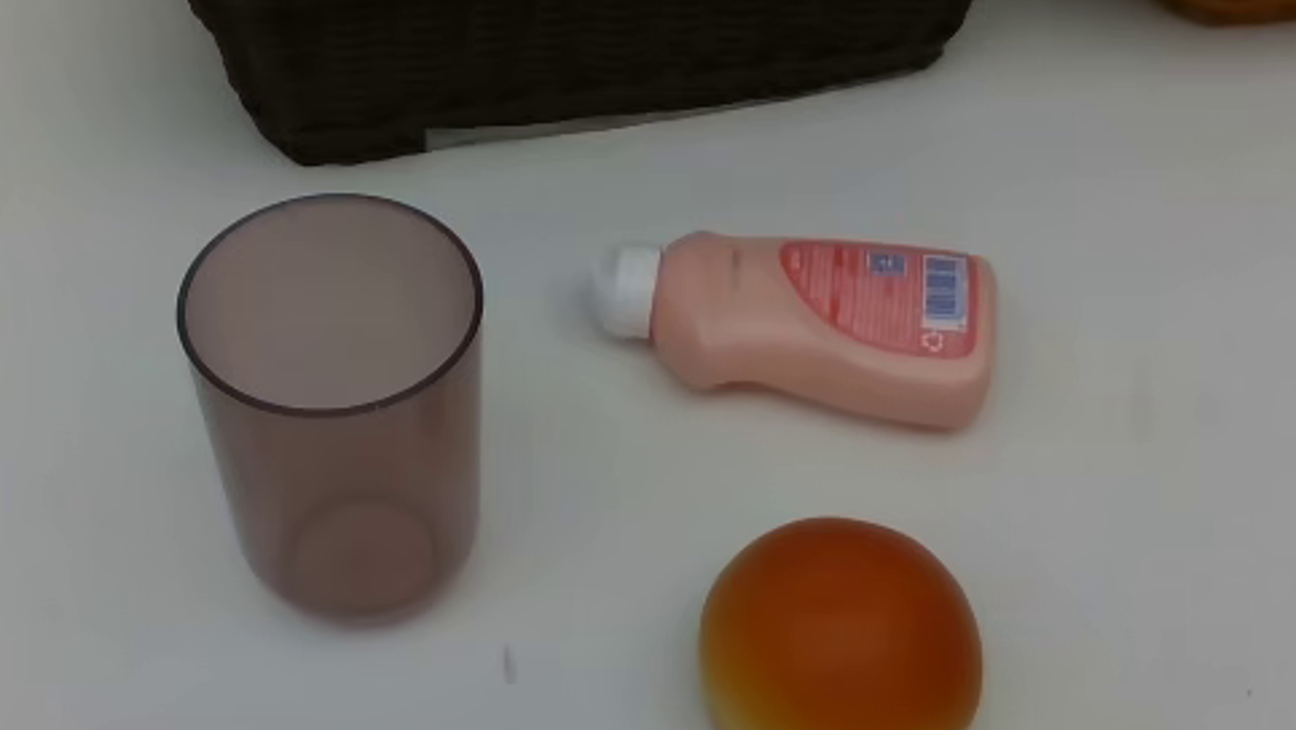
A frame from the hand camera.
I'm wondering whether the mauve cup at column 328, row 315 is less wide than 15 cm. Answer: Yes
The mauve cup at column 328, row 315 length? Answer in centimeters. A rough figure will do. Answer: 11 cm
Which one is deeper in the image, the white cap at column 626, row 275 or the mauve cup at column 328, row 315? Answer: The white cap
